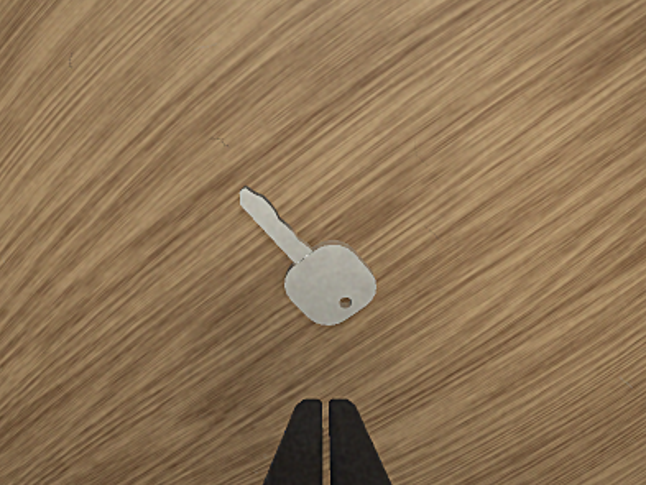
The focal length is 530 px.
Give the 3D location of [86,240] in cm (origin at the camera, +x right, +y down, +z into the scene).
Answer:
(-7.6, -0.1, 15.8)

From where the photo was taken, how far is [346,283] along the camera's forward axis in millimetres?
162

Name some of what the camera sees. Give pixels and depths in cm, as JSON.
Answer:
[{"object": "key", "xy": [314, 267], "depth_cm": 15.9}]

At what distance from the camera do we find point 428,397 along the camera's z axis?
0.186m

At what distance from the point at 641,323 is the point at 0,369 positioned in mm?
253

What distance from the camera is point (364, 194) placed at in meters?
0.154

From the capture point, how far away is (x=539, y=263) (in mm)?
164

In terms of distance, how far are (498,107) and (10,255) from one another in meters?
0.164

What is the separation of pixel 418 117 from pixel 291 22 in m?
0.044

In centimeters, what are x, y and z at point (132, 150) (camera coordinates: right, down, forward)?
(-5.6, -2.7, 14.7)

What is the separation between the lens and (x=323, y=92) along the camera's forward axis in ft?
0.464

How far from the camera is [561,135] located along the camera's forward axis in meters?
0.146

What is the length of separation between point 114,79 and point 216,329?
87mm

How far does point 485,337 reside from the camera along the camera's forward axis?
0.576 feet

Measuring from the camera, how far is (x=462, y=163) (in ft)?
0.493
